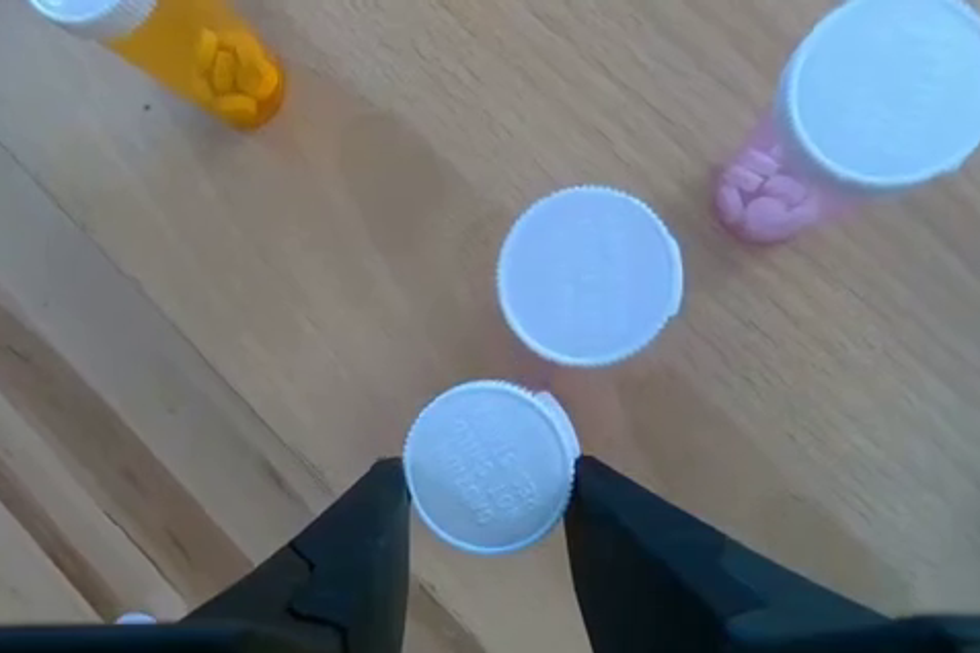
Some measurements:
If you rotated this photo by 180 degrees, would the white cap at [490, 454] be the lower of the two, compared with the bottle at [183, 40]?
Answer: no
Would shifting the bottle at [183, 40] a little to the right in the picture bring it closer to the white cap at [490, 454] there?
Answer: yes
With pixel rows counted downward from the top edge, which has the larger row number, the white cap at [490, 454] or the bottle at [183, 40]?
Answer: the white cap
To swap the bottle at [183, 40] and the white cap at [490, 454], which way should someone at the camera slide the bottle at [183, 40], left or right?
Answer: right
